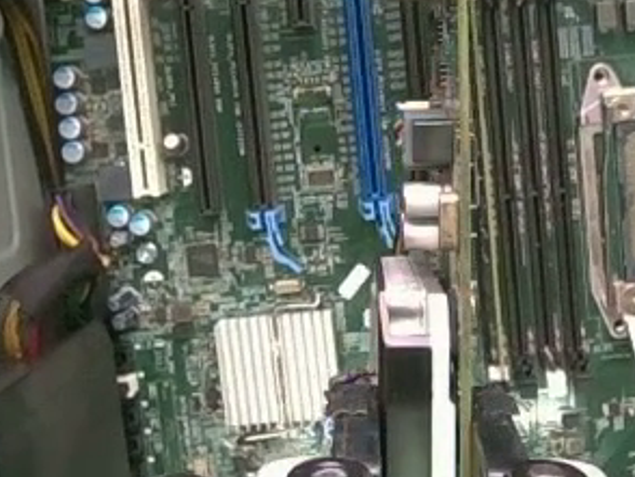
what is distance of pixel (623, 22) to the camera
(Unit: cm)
Around 30.0cm.

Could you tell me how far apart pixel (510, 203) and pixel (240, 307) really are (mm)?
They're about 108mm apart.

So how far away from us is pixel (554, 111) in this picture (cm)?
It's roughly 30.5cm from the lens.

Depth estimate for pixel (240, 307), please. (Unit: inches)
Roughly 12.9in from the viewpoint.

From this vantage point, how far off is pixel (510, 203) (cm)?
It's about 31.2cm away.

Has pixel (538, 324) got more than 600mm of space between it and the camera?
nope

